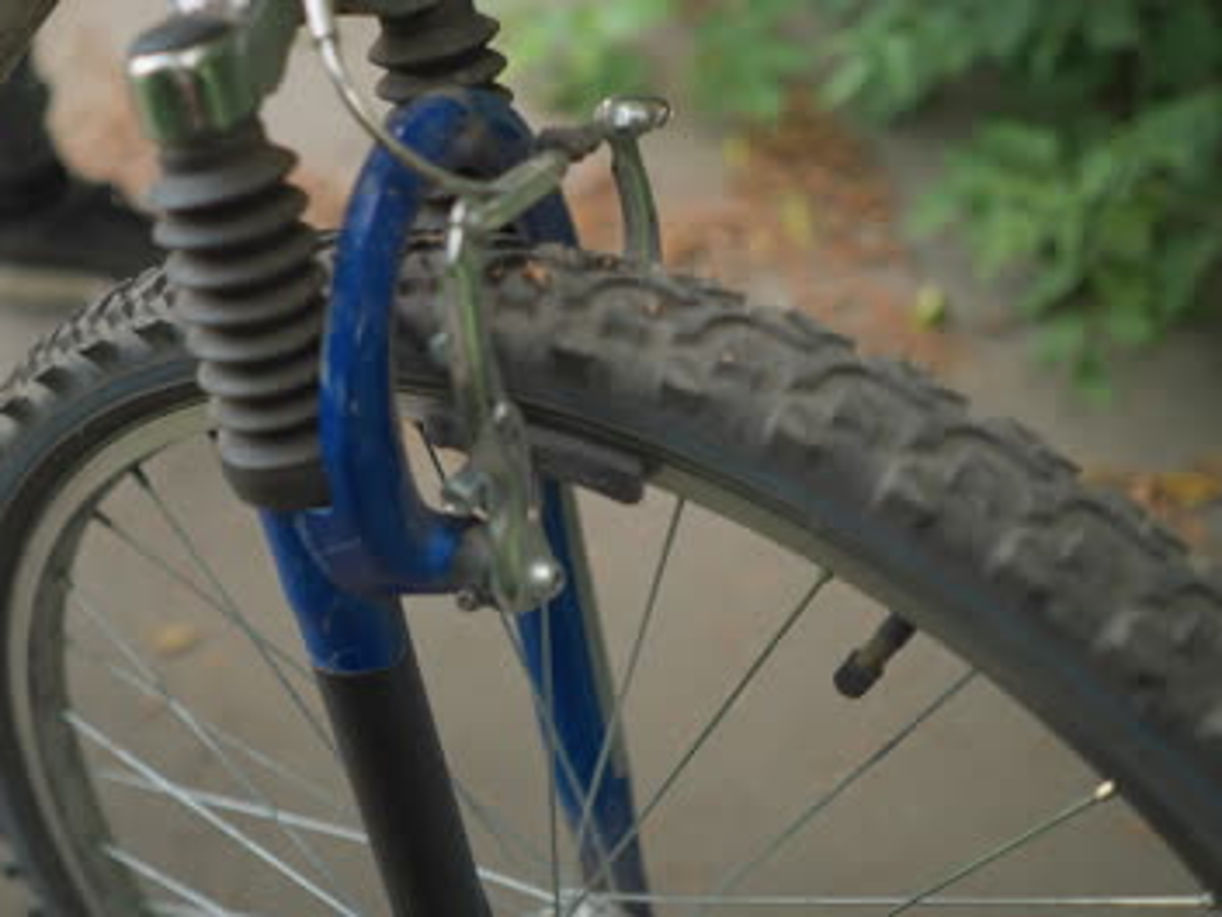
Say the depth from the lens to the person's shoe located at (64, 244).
About 175.5 cm from the camera.
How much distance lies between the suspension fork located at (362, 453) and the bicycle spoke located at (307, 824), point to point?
approx 34.5 cm
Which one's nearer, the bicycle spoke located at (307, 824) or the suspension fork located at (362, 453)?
The suspension fork is nearer.
